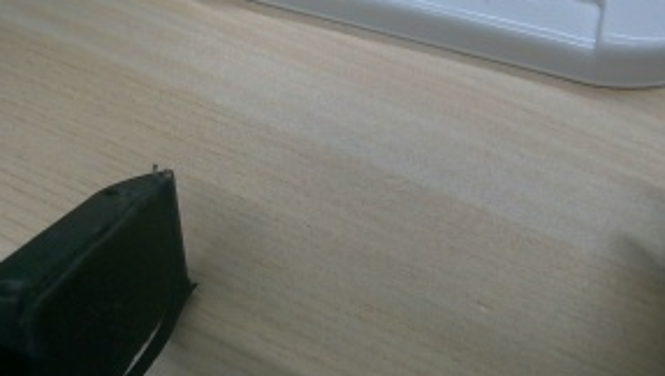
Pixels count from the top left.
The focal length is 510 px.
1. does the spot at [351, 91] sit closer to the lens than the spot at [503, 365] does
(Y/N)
N
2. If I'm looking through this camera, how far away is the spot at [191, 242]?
104 millimeters
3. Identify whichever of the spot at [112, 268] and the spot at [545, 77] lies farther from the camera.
the spot at [545, 77]
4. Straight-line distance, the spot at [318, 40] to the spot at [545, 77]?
55 millimeters
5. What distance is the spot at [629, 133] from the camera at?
105 millimeters
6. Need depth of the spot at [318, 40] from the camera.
122 millimeters
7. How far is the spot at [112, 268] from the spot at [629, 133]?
103 millimeters
